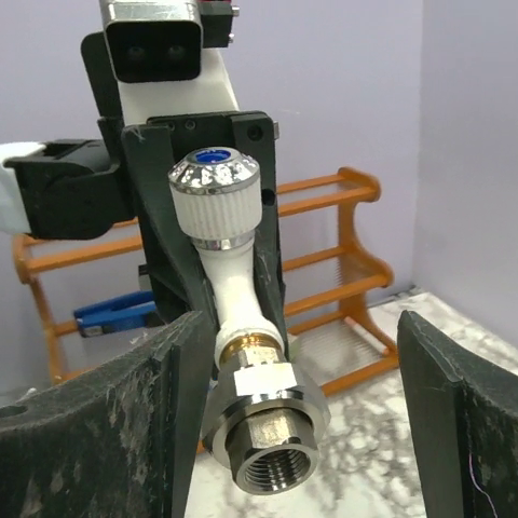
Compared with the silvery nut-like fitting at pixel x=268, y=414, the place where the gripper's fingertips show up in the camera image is higher.
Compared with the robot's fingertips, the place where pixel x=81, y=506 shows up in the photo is lower.
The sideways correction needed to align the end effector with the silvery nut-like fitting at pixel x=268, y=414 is 1 cm to the left.
